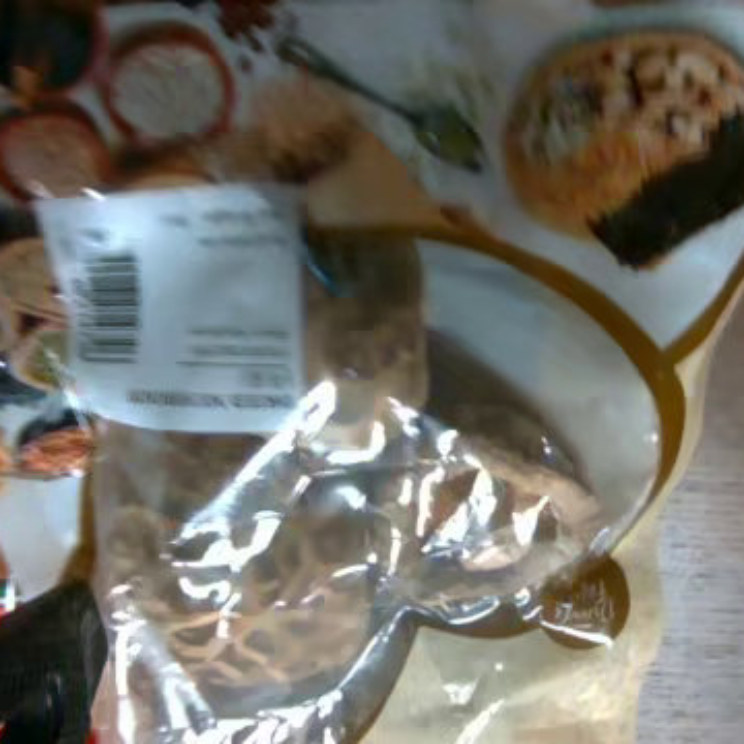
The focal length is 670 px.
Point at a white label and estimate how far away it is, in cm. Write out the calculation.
Position in the image: (176, 261)
Edges: (171, 191), (171, 428)
Span in the image = 428 - 191 = 237 px
Actual span ~ 4.1 cm
Distance from the camera = focal length * actual span / span in the image = 670 * 4.1 / 237 = 11.6 cm
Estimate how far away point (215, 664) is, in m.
0.130
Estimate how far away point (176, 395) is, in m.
0.116
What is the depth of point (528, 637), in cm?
14.1
